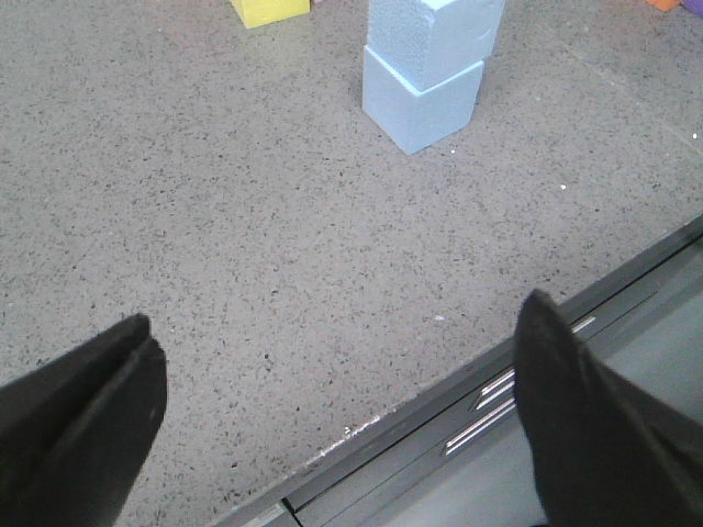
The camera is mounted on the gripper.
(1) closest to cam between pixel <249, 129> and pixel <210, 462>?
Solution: Pixel <210, 462>
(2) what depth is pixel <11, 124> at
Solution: 410 mm
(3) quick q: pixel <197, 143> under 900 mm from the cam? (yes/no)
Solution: Yes
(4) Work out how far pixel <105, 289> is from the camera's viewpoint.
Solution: 335 mm
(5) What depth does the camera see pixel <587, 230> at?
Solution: 359 mm
